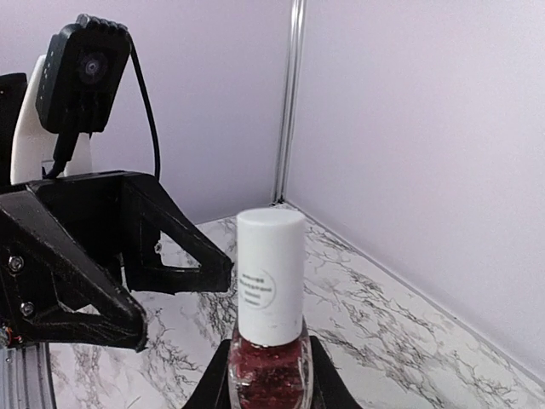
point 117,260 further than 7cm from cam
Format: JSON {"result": true}
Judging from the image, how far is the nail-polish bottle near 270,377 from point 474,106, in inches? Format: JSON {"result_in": 23.4}
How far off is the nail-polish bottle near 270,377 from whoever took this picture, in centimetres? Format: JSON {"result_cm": 6.0}
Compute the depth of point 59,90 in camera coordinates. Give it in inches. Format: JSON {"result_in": 3.8}
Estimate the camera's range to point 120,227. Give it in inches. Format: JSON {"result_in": 6.0}
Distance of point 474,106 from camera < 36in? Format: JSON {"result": true}
